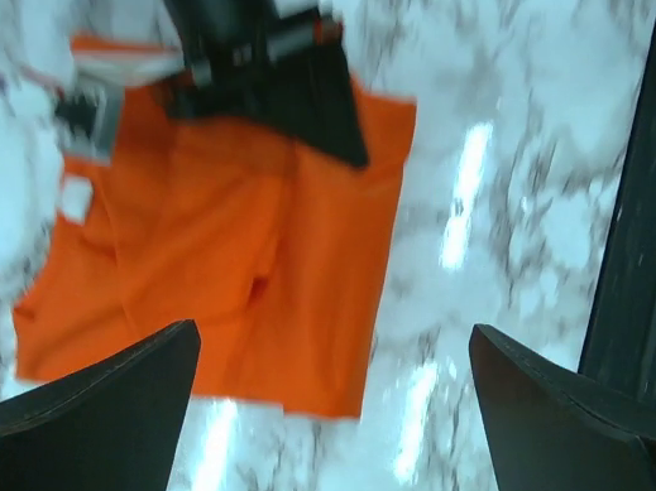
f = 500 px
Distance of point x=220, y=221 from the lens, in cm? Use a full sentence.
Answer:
The distance between the lens and point x=220, y=221 is 32.9cm.
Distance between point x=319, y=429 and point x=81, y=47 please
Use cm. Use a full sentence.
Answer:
The distance separating point x=319, y=429 and point x=81, y=47 is roughly 30.7cm.
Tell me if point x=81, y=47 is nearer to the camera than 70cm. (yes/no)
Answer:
Yes
